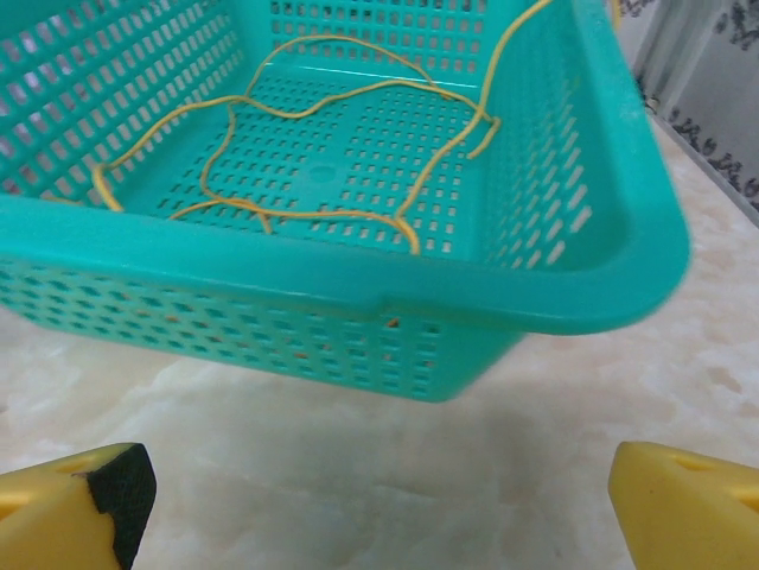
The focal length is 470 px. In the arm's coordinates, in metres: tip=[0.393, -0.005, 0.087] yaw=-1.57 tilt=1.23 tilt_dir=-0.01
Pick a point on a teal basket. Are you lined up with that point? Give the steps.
Teal basket: at (554, 234)
Where the gripper would land if lowered vertically: (379, 569)
Offset right in the picture ≈ 0.056 m
Offset up in the picture ≈ 0.076 m
Picture right, in the arm's axes = (cos(yaw), sin(yaw)) = (cos(-1.57), sin(-1.57)) = (0.001, -1.000)
Picture up, in the arm's axes = (-sin(yaw), cos(yaw)) = (1.000, 0.001)
Move = offset right × picture right + offset up × picture up = 0.056 × (0.001, -1.000) + 0.076 × (1.000, 0.001) = (0.076, -0.056) m
New position = tip + move = (0.393, -0.005) + (0.076, -0.056) = (0.469, -0.061) m
Length of the move = √(0.076² + (-0.056)²) = 0.094 m
Lined up (within 0.02 m)? 0.094 ≥ 0.02, so no
